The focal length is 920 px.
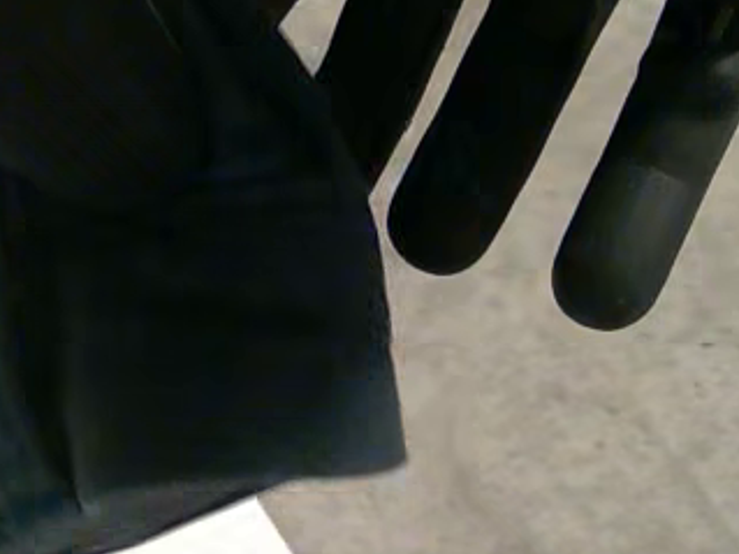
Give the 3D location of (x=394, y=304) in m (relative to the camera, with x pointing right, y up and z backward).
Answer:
(0.020, -0.023, -0.742)

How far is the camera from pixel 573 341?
2.292ft

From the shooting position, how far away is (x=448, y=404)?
2.386 ft

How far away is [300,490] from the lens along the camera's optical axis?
766mm

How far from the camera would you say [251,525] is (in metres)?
0.739

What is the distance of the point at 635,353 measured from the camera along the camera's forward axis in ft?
2.247

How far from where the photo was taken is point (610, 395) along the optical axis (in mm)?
690

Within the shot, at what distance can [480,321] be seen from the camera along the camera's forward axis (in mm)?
720

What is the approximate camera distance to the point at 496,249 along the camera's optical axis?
2.351 ft

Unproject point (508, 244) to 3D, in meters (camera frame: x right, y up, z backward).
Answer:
(0.107, 0.025, -0.714)

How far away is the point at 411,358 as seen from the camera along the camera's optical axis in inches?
29.01

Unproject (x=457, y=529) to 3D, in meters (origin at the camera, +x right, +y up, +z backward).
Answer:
(0.069, -0.201, -0.725)
